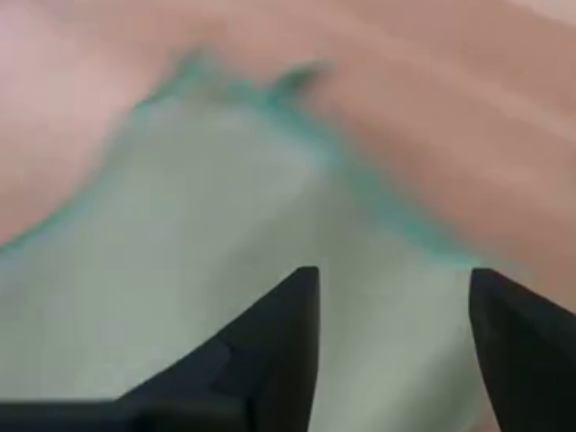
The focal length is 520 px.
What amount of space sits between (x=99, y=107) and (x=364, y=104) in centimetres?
14.2

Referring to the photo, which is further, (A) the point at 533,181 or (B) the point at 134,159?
(B) the point at 134,159

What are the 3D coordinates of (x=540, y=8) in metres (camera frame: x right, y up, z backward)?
(0.119, 0.098, -0.228)

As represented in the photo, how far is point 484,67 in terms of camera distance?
0.22m

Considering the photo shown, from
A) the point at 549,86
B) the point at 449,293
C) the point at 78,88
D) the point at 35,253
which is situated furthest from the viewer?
the point at 78,88

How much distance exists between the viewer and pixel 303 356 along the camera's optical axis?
8.6 cm

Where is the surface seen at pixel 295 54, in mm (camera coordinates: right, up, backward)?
(4, 81, -260)

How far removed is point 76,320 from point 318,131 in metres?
0.13

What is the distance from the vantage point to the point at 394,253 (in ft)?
0.65

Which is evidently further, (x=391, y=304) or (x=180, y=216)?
(x=180, y=216)

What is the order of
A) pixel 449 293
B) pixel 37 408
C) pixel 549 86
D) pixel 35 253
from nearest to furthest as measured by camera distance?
pixel 37 408 < pixel 449 293 < pixel 549 86 < pixel 35 253

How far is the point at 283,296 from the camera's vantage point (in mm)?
88

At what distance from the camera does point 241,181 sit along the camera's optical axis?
23.3 centimetres

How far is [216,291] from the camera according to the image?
0.697 ft

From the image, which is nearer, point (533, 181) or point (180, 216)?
point (533, 181)

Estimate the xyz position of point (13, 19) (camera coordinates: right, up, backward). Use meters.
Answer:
(-0.171, 0.124, -0.342)

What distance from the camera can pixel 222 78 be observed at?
26.7cm

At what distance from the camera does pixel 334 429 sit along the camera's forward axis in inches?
6.92

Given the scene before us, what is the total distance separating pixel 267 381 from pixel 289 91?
0.20 m

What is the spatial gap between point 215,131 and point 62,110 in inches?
3.75

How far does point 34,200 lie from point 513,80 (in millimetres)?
232

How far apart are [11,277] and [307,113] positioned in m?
0.15

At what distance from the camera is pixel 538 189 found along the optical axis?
190 mm
